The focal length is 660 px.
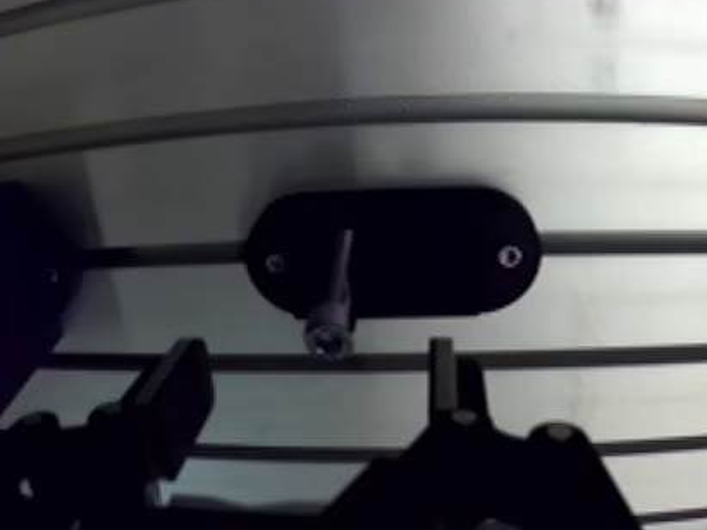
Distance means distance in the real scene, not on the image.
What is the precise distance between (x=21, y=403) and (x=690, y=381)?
0.32 metres

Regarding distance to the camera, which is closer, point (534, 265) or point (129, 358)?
point (534, 265)

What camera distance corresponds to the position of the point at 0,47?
0.724 ft

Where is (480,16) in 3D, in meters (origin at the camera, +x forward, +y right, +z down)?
(0.197, 0.039, -0.080)

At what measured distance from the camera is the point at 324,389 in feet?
0.88

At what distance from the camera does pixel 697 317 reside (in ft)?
0.76

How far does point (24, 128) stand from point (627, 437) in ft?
0.92

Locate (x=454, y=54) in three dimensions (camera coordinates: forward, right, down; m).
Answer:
(0.204, 0.032, -0.068)

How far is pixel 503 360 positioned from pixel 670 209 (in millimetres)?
89

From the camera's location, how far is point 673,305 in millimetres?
232

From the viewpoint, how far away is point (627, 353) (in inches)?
9.77

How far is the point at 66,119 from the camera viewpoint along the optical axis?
23.0cm

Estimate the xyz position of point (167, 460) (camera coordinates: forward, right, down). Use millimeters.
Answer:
(147, -45, 45)

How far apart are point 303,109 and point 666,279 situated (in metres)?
0.15

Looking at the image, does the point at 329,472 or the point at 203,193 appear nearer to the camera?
the point at 203,193

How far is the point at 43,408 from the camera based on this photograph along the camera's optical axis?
11.75 inches

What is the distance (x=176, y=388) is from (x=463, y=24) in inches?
5.46

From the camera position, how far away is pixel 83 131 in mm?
239

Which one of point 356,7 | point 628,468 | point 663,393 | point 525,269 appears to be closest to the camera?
point 356,7

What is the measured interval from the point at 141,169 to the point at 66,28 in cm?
6.2

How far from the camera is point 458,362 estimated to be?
16.1 centimetres

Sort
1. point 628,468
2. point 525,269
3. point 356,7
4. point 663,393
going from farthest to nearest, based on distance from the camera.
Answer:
point 628,468, point 663,393, point 525,269, point 356,7

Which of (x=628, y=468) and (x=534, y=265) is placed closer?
(x=534, y=265)
